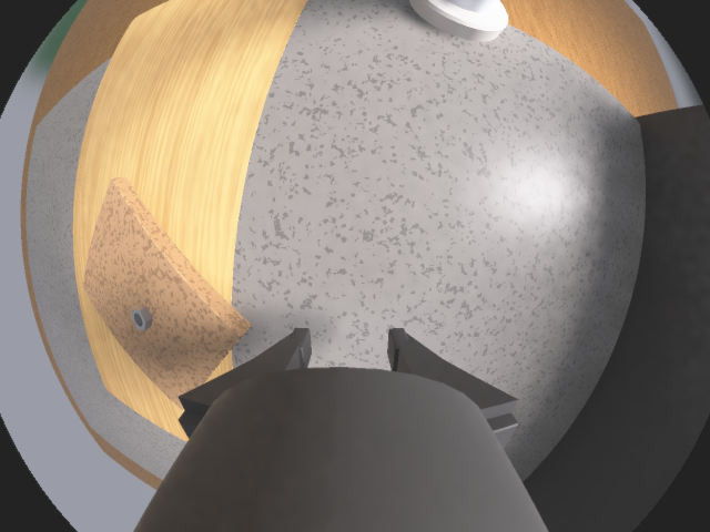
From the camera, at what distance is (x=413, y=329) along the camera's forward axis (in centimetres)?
17.2

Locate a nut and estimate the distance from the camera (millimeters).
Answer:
(144, 315), 143 millimeters

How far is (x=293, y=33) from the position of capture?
12.2 centimetres

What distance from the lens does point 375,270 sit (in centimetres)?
16.3

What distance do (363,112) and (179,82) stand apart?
0.574 ft

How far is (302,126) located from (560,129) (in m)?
0.225

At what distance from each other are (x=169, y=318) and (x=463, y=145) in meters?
0.262

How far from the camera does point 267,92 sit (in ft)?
0.443

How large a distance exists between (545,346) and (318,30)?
13.84 inches

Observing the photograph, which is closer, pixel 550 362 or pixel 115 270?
pixel 115 270

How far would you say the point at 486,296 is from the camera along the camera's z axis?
0.167 meters

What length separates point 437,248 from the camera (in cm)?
15.9

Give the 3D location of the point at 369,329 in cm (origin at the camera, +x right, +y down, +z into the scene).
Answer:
(1.1, 4.7, 17.2)

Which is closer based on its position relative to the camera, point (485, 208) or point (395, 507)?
point (395, 507)

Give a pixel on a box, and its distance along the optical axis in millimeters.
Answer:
(166, 290), 146 millimeters

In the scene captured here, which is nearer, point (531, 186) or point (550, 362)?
point (531, 186)

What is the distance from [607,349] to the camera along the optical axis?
0.607ft

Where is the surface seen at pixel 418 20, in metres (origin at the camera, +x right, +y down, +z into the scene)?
(0.053, -0.204, 0.118)

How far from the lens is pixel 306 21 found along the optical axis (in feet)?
0.391
